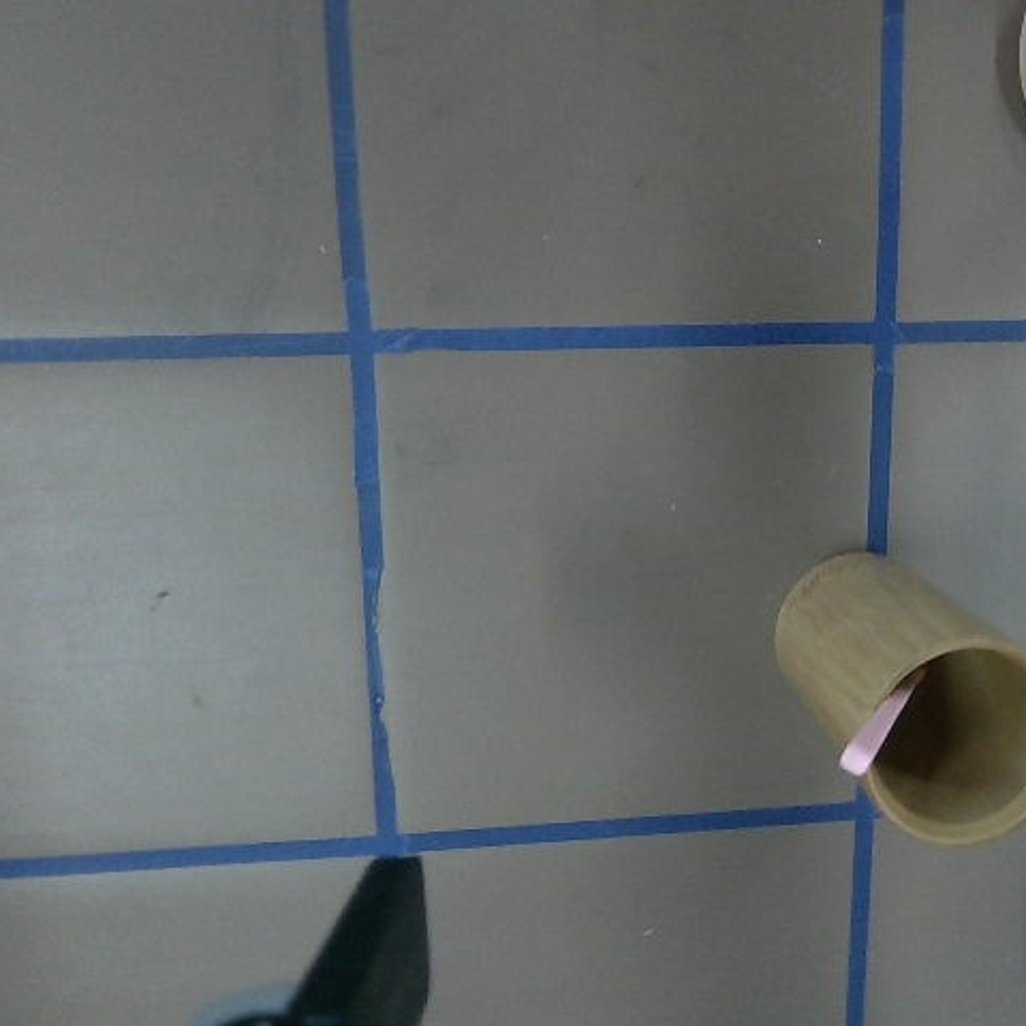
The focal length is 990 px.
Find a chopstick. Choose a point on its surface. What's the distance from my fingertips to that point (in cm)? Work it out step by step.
Where the fingertips would meet: at (722, 878), depth ≈ 16.0 cm
Chopstick: at (881, 725), depth ≈ 36.5 cm
Forward = object depth - fingertip depth = 36.5 - 16.0 = 20.5 cm
Right of the fingertips ≈ 7.3 cm
Down from the fingertips ≈ 2.1 cm
Straight-line distance = sqrt(forward^2 + right^2 + down^2) = sqrt(20.5^2 + 7.3^2 + 2.1^2) = 21.9 cm
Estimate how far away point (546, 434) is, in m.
0.448
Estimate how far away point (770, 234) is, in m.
0.442
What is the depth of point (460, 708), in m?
0.469
